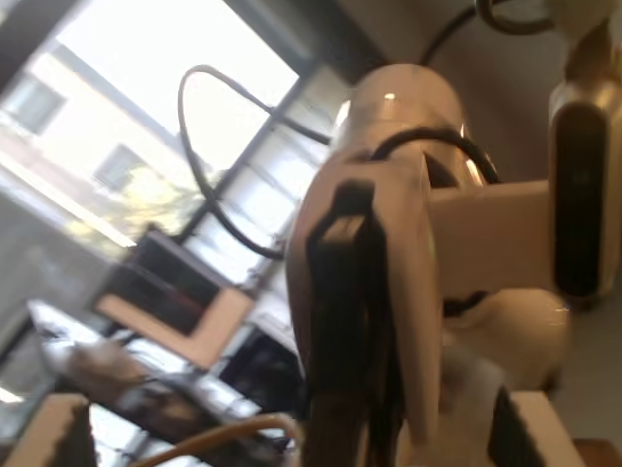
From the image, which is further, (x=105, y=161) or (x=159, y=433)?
(x=105, y=161)

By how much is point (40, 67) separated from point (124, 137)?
344mm

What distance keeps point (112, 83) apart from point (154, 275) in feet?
2.324

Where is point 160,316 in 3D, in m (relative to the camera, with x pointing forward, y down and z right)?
(2.121, 0.252, -0.457)

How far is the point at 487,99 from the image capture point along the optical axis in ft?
8.682

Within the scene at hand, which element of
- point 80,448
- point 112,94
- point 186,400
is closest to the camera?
point 80,448

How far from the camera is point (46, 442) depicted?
4.37 inches

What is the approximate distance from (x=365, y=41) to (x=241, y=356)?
45.79 inches

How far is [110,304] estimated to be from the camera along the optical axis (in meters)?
2.037

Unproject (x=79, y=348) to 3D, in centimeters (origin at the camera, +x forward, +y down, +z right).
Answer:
(183.6, 30.1, -60.5)

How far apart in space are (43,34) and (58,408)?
230.6 centimetres

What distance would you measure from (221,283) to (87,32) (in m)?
0.930

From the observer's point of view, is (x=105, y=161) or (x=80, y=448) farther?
(x=105, y=161)

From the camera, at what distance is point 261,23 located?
2396 millimetres

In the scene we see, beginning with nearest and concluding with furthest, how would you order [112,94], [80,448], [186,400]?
[80,448] → [186,400] → [112,94]

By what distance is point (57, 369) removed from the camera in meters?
1.657

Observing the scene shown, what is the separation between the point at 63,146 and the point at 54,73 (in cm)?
24.0

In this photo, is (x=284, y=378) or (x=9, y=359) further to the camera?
(x=284, y=378)

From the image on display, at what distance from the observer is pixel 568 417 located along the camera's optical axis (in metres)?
3.027

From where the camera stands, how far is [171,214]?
8.303 feet

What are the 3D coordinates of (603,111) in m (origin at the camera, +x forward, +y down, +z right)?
(0.217, -0.038, 0.090)

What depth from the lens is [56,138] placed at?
2337 millimetres

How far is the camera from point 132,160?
2.449 metres
